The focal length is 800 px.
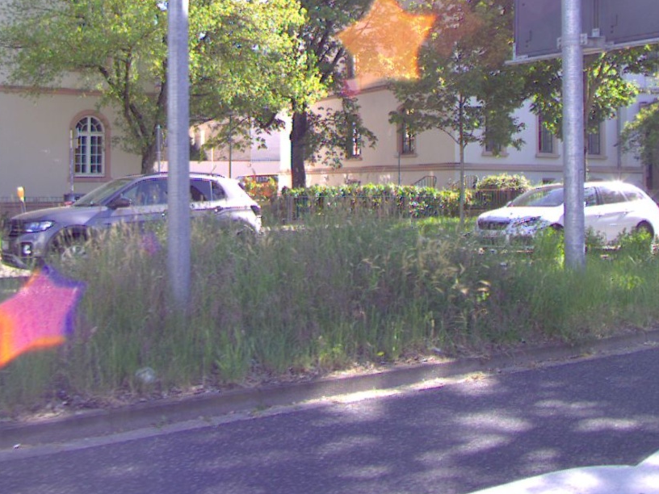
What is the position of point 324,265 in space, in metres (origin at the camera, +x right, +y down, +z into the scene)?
(-0.05, 0.13, 6.43)

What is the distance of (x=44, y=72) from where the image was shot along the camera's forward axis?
21.6 meters

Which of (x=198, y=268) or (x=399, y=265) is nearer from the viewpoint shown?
(x=198, y=268)

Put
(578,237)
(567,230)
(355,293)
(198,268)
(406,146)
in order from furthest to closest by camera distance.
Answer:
(406,146)
(578,237)
(567,230)
(355,293)
(198,268)

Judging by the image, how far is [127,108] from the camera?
1027 inches

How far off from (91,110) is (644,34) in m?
22.1

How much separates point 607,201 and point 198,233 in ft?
40.0

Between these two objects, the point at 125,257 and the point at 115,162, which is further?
the point at 115,162

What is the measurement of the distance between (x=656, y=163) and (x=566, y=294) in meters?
40.1

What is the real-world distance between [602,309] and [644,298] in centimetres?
69

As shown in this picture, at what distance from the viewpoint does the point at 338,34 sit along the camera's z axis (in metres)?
38.9

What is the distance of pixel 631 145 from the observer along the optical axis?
42.7 meters

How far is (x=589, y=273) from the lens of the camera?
805 centimetres

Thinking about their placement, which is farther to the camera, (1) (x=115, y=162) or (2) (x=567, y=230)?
(1) (x=115, y=162)

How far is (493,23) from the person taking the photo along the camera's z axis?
24388 millimetres

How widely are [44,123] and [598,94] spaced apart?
1951cm

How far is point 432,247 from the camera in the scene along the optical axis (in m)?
7.15

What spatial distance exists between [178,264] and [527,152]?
117ft

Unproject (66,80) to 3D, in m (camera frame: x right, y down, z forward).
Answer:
(-9.22, -5.58, 26.77)

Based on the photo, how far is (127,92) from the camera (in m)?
24.3

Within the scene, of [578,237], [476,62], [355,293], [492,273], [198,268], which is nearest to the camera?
[198,268]

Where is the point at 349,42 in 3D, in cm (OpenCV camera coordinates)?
(96, -977, 3910)

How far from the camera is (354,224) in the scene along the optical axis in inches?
281
